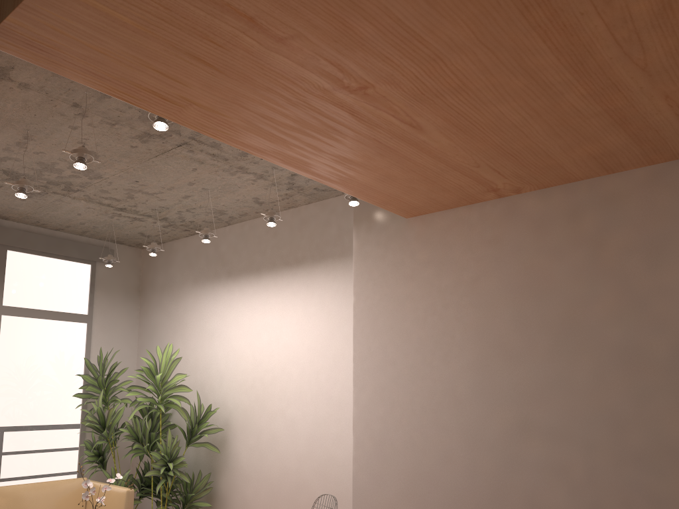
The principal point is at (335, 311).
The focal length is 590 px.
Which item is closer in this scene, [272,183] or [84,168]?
[84,168]

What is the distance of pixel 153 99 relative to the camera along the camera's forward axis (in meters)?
2.35

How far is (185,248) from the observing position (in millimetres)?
6769

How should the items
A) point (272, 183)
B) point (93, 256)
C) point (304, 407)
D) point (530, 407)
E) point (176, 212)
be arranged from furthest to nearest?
point (93, 256) > point (176, 212) > point (304, 407) > point (272, 183) > point (530, 407)

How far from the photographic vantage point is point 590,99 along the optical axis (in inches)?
91.3

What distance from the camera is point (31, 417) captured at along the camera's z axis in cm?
619

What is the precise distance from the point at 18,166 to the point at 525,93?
4057 mm

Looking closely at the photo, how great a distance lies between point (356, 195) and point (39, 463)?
15.9ft

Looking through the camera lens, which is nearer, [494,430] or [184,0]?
[184,0]

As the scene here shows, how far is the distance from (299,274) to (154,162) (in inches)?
65.3

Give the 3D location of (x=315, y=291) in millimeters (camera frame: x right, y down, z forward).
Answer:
(-183, -184, 5373)

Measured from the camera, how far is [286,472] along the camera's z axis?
5.36m

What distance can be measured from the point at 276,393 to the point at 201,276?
5.81ft

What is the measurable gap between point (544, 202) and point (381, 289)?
1.20 metres

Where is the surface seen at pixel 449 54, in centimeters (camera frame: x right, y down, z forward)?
(40, -88, 202)

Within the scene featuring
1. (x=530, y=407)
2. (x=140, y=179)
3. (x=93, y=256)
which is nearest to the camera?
(x=530, y=407)

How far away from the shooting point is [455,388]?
3.55 metres

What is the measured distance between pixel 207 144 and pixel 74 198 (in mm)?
1940

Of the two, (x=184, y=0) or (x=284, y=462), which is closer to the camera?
(x=184, y=0)

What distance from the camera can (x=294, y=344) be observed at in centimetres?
547

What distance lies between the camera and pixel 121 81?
7.27 feet

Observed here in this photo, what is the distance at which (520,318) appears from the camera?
10.9ft

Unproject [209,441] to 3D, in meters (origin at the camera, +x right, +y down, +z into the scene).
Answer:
(-1.32, 1.36, 6.12)
